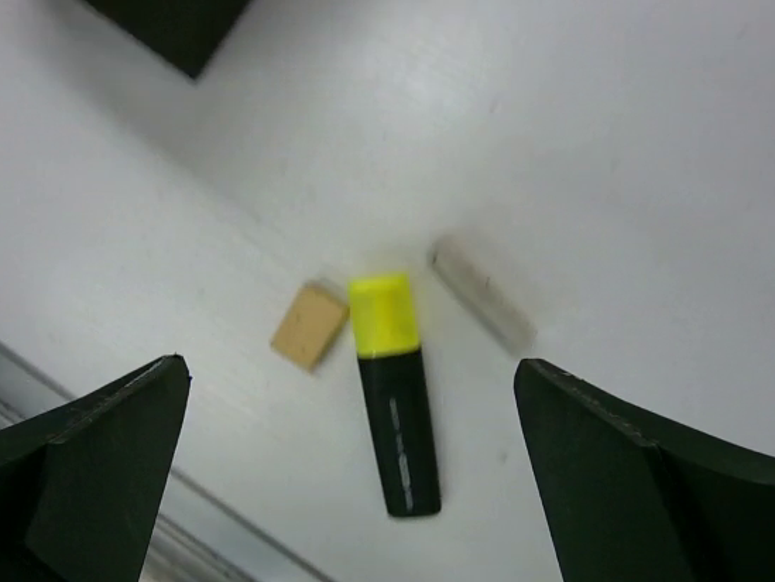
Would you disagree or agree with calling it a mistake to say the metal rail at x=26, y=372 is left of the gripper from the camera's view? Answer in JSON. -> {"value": "disagree"}
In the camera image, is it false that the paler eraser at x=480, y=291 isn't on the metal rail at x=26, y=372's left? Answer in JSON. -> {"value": "no"}
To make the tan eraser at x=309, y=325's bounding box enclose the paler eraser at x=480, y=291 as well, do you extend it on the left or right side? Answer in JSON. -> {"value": "right"}
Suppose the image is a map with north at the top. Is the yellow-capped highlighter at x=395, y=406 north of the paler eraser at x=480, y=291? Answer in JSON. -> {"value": "no"}
